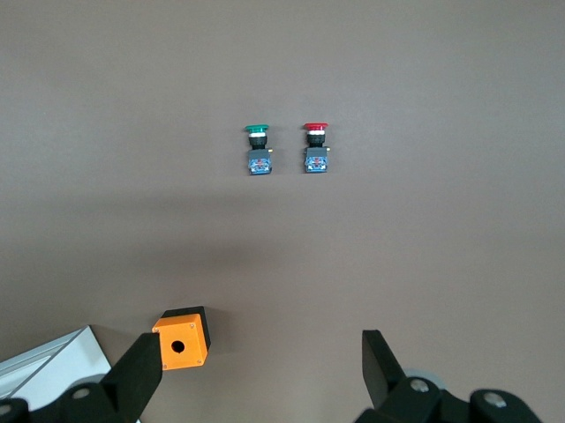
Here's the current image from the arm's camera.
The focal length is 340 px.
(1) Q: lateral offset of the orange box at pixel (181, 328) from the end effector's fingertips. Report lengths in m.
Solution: Taken left-right from the claw, the orange box at pixel (181, 328) is located 0.156 meters left.
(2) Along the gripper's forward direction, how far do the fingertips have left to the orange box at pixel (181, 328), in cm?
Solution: The approach depth from the fingertips to the orange box at pixel (181, 328) is about 38.1 centimeters.
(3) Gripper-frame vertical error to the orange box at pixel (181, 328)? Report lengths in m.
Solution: The gripper's vertical error to the orange box at pixel (181, 328), expressed in its own frame, is 0.176 meters down.
